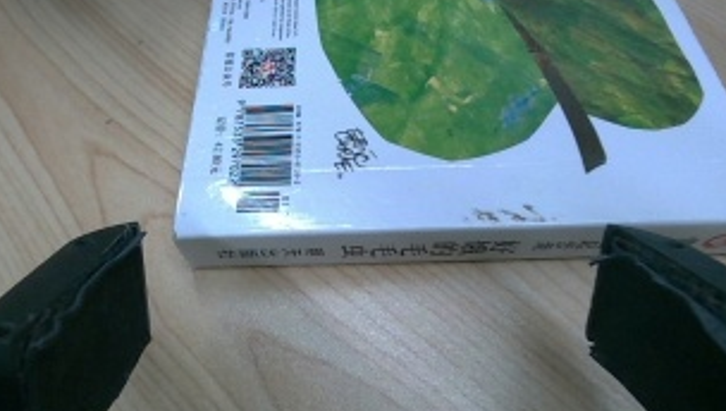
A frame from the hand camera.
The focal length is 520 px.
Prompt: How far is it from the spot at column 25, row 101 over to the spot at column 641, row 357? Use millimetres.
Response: 167mm.

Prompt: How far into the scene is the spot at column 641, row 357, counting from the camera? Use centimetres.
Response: 8.1cm.

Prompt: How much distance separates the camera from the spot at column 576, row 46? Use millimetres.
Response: 138mm.

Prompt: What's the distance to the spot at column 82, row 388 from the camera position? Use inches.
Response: 2.6in.

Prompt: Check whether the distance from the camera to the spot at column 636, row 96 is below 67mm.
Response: No.

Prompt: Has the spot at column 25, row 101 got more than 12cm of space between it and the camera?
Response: Yes.

